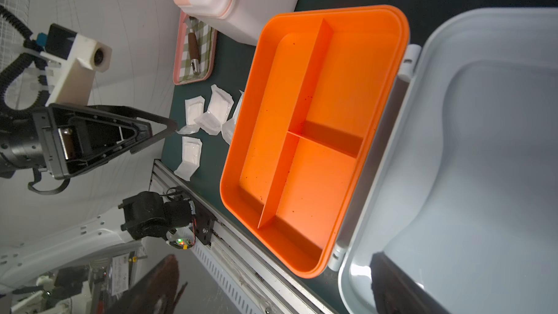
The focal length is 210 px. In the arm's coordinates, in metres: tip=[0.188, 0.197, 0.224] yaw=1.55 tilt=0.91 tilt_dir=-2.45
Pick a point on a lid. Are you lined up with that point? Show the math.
Lid: at (460, 217)
Where the gripper would land if lowered straight down: (349, 234)
Gap right in the image: about 0.070 m
Gap up in the image: about 0.016 m
Image right, in the arm's axes = (cos(yaw), sin(yaw)) = (cos(1.55), sin(1.55)) = (0.021, 1.000)
Image up, in the arm's axes = (-sin(yaw), cos(yaw)) = (-1.000, 0.021)
Move = gap right * image right + gap up * image up = 0.070 * (0.021, 1.000) + 0.016 * (-1.000, 0.021) = (-0.015, 0.070) m
Target = tip + move = (0.188, 0.197) + (-0.015, 0.070) = (0.173, 0.267) m
Distance to move = sqrt((-0.015)^2 + 0.070^2) = 0.072 m
Lined up (within 0.02 m)? 0.072 >= 0.02, so no
